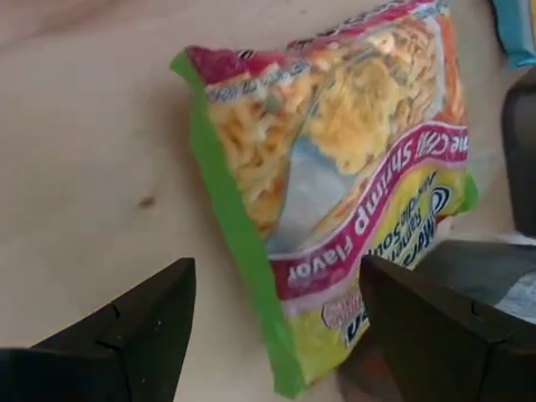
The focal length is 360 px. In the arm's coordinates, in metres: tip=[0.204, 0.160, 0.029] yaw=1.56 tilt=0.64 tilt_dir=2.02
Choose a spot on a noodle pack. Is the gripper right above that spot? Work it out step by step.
Noodle pack: at (345, 201)
Spot straight below the gripper: (275, 267)
Gap right in the picture ~ 0.018 m
Gap up in the picture ~ 0.020 m
Picture right, in the arm's axes = (cos(yaw), sin(yaw)) = (cos(1.56), sin(1.56)) = (0.011, 1.000)
Picture up, in the arm's axes = (-sin(yaw), cos(yaw)) = (-1.000, 0.011)
Move = gap right * picture right + gap up * picture up = 0.018 * (0.011, 1.000) + 0.020 * (-1.000, 0.011) = (-0.020, 0.018) m
New position = tip + move = (0.204, 0.160) + (-0.020, 0.018) = (0.184, 0.178) m
Distance to move = sqrt((-0.020)**2 + 0.018**2) = 0.027 m
Lined up (within 0.02 m)? 0.027 >= 0.02, so no
